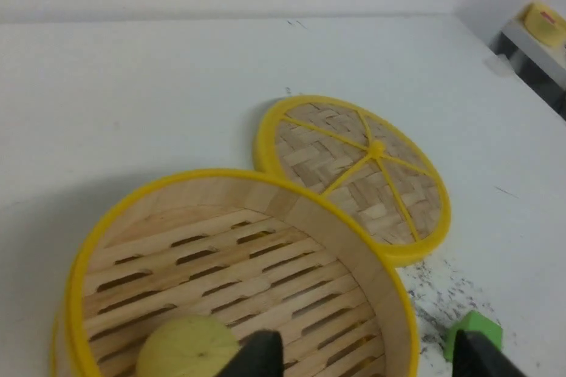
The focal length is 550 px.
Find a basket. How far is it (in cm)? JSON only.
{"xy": [222, 243], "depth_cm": 40.4}
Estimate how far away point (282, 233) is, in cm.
42.9
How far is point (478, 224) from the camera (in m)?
0.629
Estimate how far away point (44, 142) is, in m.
0.425
